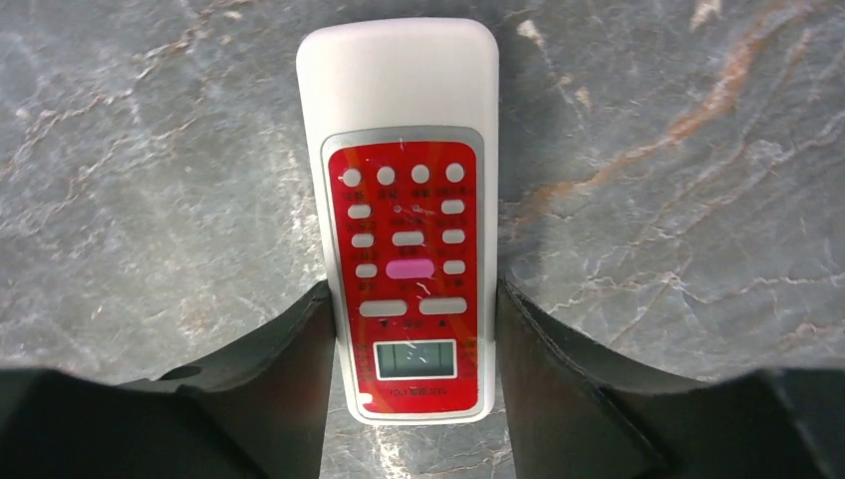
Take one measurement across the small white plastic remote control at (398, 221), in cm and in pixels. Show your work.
Physical size ≈ 5.1 cm
Endpoints: (320, 221), (496, 221)
Size in pixels = 496 - 320 = 176 px
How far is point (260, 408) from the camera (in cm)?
7.3
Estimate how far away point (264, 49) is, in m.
0.128
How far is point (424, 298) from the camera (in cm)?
13.1
